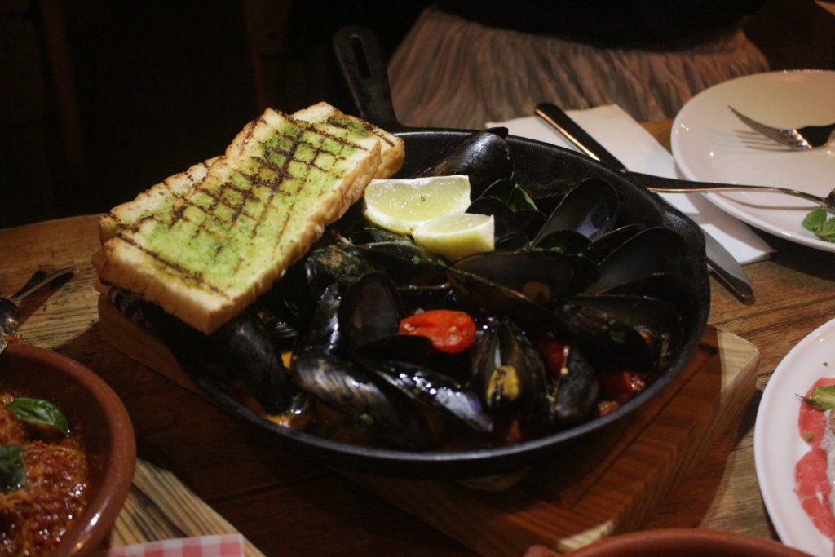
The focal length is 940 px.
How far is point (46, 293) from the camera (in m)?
0.46
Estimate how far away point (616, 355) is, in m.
0.35
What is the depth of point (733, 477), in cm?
37.5
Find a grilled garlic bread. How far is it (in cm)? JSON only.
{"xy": [199, 170], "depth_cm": 44.3}
